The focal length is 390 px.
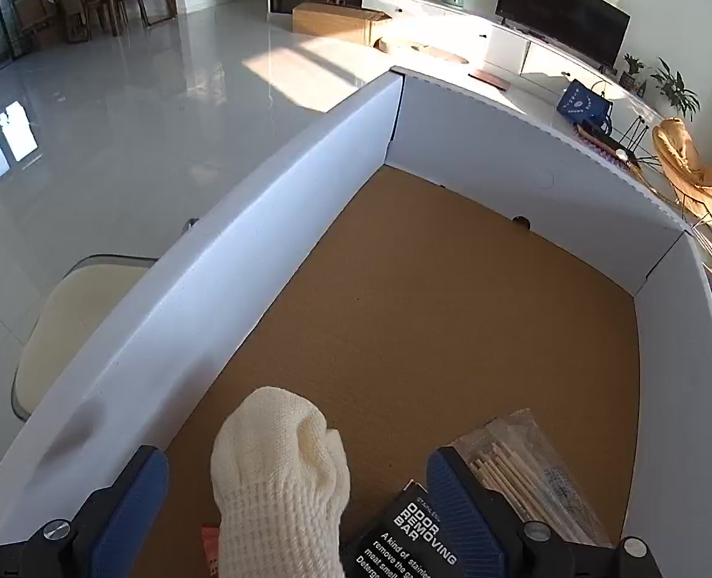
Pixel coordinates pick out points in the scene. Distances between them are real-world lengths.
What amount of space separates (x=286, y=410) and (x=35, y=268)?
127.6 centimetres

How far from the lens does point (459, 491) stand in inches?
3.30

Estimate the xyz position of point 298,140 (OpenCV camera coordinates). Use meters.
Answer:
(-0.029, -0.083, 0.201)

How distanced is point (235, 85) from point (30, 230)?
1239 mm

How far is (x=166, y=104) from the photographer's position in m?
1.61

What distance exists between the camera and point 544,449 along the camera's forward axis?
20.8 centimetres

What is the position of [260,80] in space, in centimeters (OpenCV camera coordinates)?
(-45.3, -113.9, 180.5)

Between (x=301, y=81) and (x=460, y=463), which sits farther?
(x=301, y=81)

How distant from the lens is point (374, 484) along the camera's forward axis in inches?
7.14

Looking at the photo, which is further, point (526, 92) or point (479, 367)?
point (526, 92)

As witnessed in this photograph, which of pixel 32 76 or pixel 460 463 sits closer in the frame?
pixel 460 463

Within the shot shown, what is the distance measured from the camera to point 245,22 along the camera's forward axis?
2.65 meters

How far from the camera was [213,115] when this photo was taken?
153.9 centimetres

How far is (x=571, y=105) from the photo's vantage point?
1995 mm

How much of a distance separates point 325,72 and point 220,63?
0.68 meters

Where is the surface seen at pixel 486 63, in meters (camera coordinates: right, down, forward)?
(0.963, -1.601, 2.275)

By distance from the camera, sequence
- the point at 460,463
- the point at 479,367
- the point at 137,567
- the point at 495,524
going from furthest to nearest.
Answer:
1. the point at 479,367
2. the point at 137,567
3. the point at 460,463
4. the point at 495,524

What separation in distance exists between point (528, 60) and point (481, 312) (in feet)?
8.80

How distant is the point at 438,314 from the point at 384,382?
0.215 feet

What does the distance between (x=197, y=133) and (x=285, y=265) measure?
1.50 metres

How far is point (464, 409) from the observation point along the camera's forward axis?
217 mm

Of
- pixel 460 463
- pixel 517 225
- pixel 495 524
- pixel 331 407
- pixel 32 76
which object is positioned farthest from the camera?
pixel 32 76

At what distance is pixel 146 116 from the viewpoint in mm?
1533
